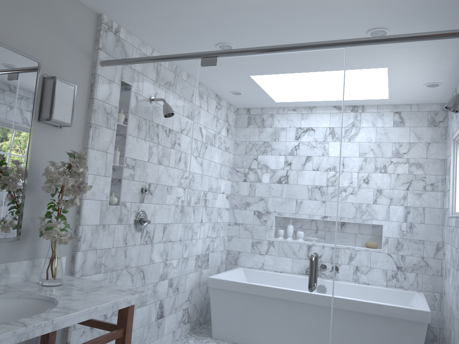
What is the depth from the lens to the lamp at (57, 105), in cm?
227.1
